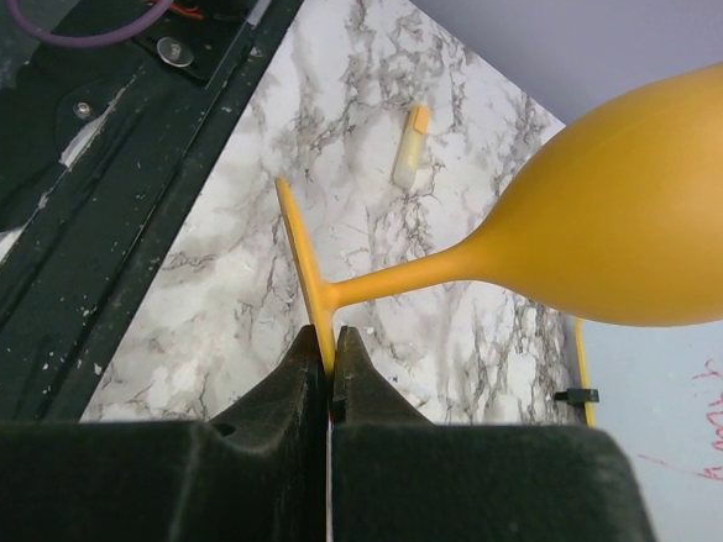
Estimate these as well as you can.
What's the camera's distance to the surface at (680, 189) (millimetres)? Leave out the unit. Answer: 119
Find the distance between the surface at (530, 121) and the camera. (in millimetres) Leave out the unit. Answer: 711
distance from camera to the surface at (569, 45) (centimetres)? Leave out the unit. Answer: 70.7
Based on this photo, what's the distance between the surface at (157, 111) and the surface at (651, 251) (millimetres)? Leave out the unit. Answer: 380
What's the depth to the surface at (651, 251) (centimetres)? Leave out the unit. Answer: 12.2
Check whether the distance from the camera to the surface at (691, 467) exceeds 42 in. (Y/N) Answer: N
